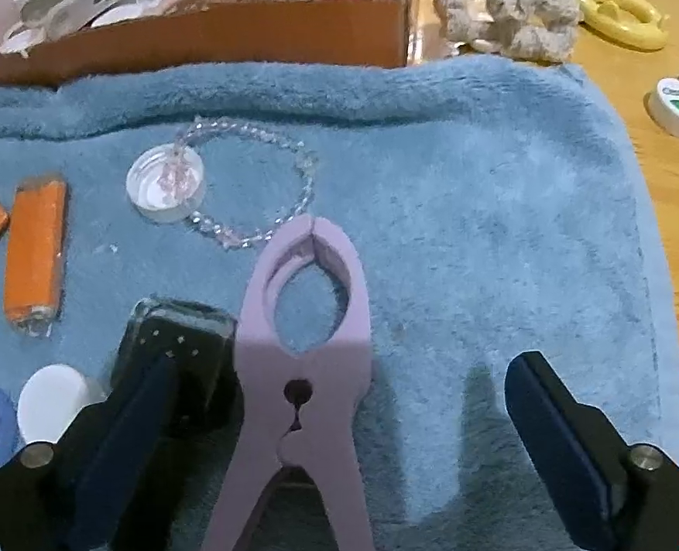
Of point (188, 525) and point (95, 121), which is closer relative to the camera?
point (188, 525)

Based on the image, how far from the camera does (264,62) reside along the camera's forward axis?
6.68 inches

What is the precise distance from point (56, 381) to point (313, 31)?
14.9cm

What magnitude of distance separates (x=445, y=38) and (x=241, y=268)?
143 millimetres

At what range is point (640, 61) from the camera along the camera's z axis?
0.670 ft

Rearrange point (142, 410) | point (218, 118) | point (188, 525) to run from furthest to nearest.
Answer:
point (218, 118), point (188, 525), point (142, 410)

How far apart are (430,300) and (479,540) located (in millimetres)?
75

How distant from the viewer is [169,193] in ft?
0.53

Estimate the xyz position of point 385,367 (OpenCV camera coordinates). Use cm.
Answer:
(1.3, 2.7, 13.9)

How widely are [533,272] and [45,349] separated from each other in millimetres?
172

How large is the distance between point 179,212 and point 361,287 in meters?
0.07

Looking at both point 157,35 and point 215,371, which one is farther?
point 157,35

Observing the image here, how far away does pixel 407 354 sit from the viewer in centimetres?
14.0

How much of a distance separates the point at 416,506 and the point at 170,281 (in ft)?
0.35

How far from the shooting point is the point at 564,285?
0.15 m

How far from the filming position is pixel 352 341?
125mm

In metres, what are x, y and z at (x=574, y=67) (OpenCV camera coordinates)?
(0.111, -0.095, 0.189)

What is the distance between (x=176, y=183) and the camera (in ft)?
0.53

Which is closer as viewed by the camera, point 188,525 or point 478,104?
point 188,525

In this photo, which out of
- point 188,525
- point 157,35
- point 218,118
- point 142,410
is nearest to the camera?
point 142,410

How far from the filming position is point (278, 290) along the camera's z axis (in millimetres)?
143

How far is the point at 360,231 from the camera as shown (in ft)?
0.53

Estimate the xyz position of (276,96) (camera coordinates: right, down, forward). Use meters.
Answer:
(-0.024, -0.067, 0.170)
